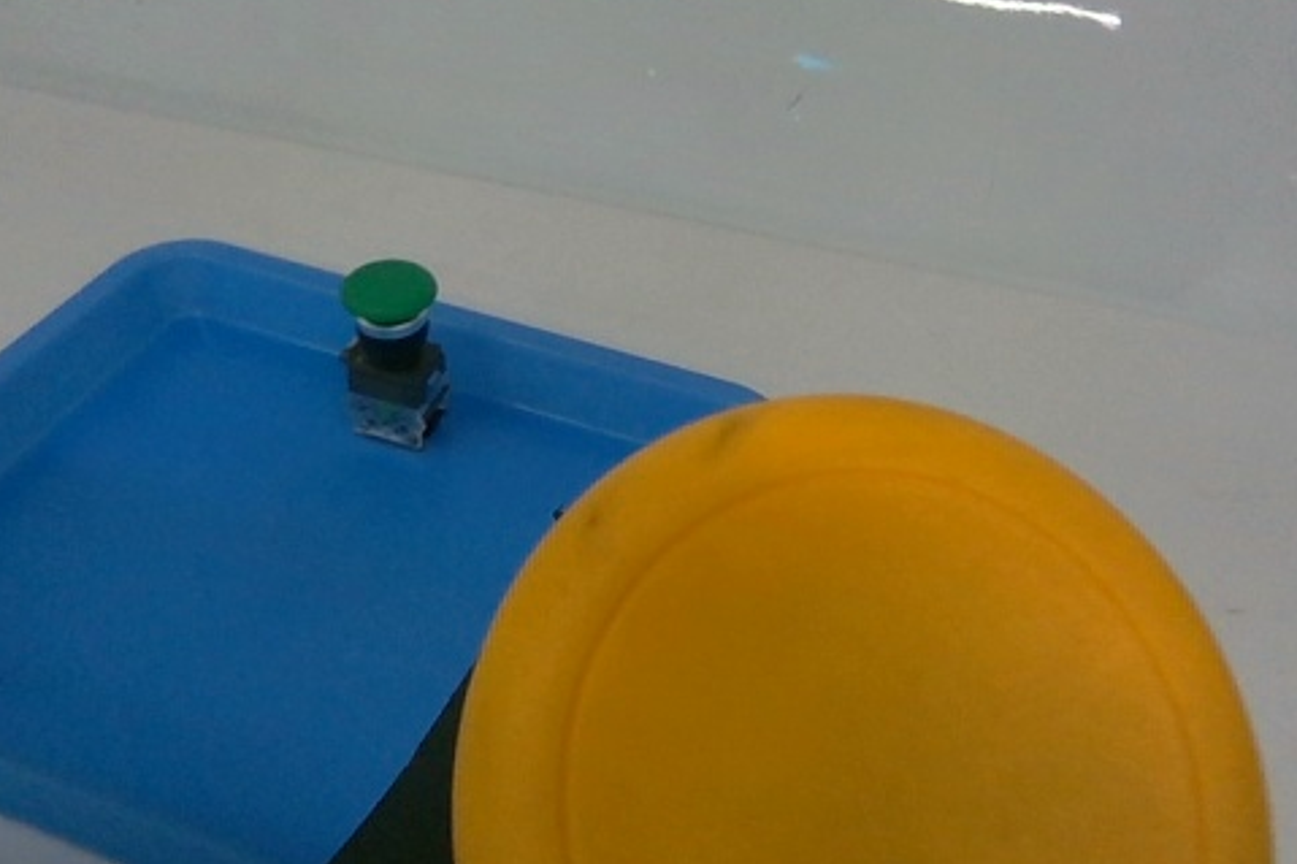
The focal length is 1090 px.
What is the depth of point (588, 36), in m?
0.624
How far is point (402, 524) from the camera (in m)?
0.430
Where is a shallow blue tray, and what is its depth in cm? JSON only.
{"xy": [128, 602], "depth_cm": 39.3}
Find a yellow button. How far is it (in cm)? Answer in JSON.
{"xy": [838, 683], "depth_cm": 6.7}
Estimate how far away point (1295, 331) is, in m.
0.593
